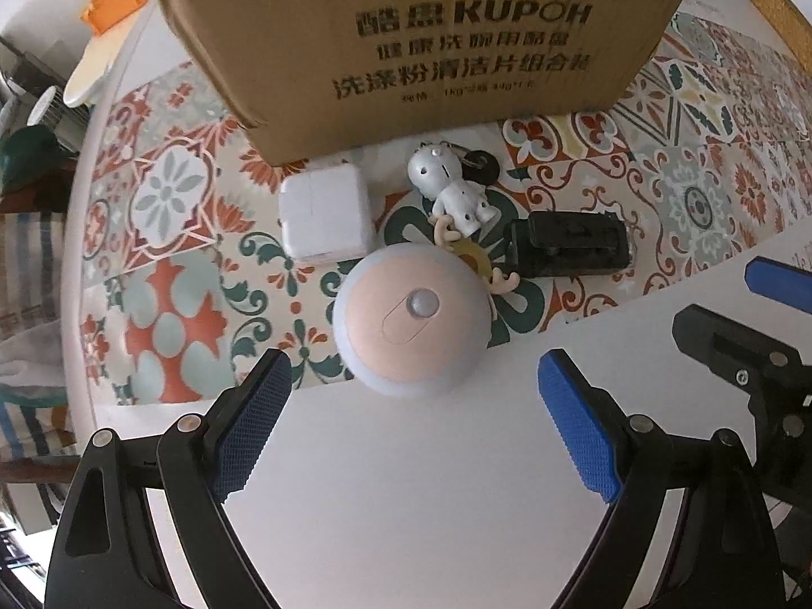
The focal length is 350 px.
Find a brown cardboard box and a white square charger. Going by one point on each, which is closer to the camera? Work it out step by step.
Brown cardboard box: pixel (419, 17), depth ≈ 11.0 cm
White square charger: pixel (326, 215), depth ≈ 15.7 cm
Depths: 11.0 < 15.7
Answer: brown cardboard box
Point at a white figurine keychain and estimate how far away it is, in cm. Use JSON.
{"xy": [453, 192], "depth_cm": 16.6}
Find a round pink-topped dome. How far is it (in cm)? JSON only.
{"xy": [411, 322], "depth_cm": 13.7}
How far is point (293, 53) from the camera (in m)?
0.11
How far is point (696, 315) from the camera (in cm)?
8.9
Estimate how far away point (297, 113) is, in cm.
14.8
